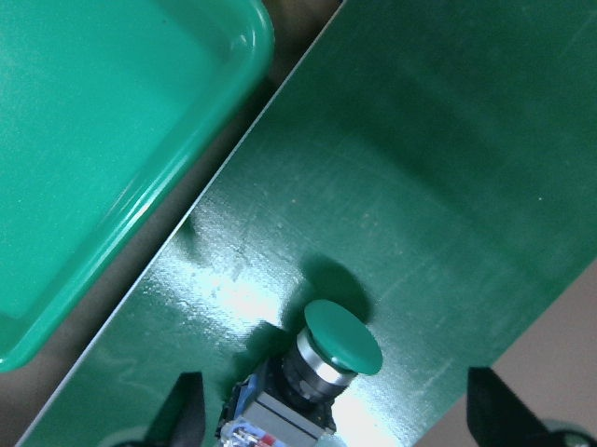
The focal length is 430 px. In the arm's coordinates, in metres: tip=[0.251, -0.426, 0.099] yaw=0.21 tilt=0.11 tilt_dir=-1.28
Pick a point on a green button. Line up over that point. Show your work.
Green button: pixel (322, 366)
Spot straight below the gripper: (331, 368)
Gap right in the picture ≈ -0.004 m
Gap up in the picture ≈ 0.000 m
Picture right, in the arm's axes = (cos(yaw), sin(yaw)) = (cos(0.21), sin(0.21)) = (0.978, 0.208)
Picture up, in the arm's axes = (-sin(yaw), cos(yaw)) = (-0.208, 0.978)
Move = gap right × picture right + gap up × picture up = -0.004 × (0.978, 0.208) + 0.000 × (-0.208, 0.978) = (-0.004, -0.001) m
Target = tip + move = (0.251, -0.426) + (-0.004, -0.001) = (0.247, -0.427) m
Length of the move = √((-0.004)² + (-0.001)²) = 0.004 m
Lined up already (within 0.02 m)? 0.004 < 0.02, so yes
